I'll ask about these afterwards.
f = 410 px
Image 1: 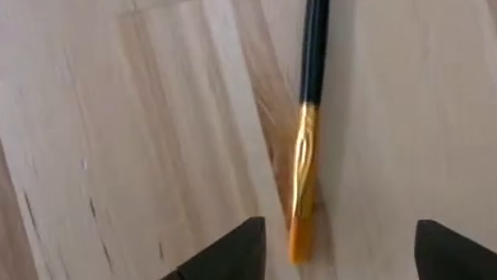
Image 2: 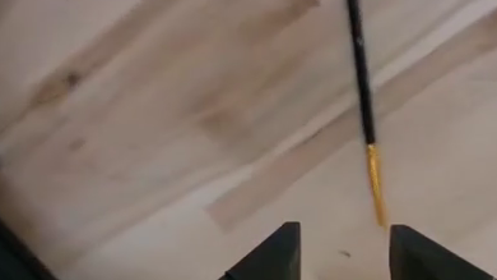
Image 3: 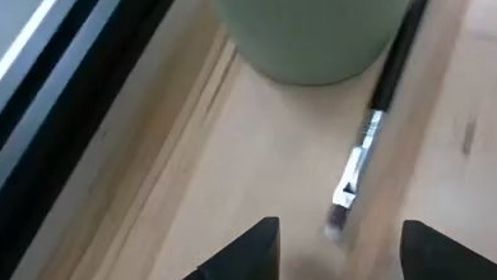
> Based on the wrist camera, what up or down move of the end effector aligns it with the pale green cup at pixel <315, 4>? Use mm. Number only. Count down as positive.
-59
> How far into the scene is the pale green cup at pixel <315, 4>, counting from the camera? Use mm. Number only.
91
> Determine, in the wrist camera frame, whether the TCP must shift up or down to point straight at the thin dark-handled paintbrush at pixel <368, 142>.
up
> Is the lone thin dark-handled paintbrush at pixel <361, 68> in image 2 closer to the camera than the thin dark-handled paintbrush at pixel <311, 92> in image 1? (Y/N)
N.
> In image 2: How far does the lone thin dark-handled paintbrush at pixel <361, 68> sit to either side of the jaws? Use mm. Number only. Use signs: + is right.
+15
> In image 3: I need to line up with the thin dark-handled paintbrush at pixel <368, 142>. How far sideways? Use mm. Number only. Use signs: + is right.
+9
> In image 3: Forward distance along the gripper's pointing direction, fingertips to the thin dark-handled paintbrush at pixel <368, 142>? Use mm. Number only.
20
